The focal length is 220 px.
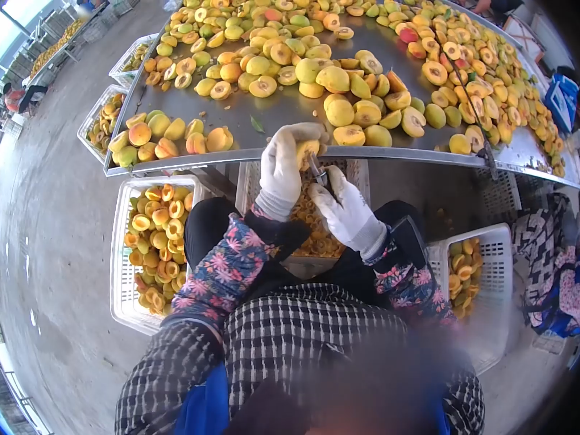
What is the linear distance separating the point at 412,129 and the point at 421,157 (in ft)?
0.238

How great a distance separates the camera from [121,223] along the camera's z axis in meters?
0.641

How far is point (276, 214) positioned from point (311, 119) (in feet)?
1.065

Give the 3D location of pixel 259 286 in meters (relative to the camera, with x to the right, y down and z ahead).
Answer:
(-0.061, 0.143, 0.441)

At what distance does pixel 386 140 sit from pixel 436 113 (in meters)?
0.191

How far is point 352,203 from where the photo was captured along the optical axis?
0.930ft

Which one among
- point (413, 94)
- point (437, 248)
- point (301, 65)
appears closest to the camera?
point (301, 65)

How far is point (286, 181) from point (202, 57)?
591 millimetres

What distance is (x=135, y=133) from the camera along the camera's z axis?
410 mm

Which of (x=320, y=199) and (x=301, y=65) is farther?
(x=301, y=65)

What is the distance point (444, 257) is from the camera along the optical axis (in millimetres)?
515

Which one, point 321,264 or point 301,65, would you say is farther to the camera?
point 321,264

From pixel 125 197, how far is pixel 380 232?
32.33 inches

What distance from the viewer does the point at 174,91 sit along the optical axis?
0.544 meters

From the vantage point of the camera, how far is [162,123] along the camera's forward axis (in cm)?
46.1

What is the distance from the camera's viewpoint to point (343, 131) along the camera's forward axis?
431 millimetres

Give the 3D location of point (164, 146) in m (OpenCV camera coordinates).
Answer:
(-0.289, -0.166, 0.440)

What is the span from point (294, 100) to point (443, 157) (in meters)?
0.397

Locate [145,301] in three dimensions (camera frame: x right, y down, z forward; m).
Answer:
(-0.549, 0.330, 0.684)

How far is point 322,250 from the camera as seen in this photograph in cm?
75.9

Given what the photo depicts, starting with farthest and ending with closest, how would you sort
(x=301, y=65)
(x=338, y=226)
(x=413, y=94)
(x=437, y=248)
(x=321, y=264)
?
(x=321, y=264), (x=437, y=248), (x=413, y=94), (x=301, y=65), (x=338, y=226)

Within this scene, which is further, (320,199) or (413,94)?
(413,94)

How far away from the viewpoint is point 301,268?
81.8 cm
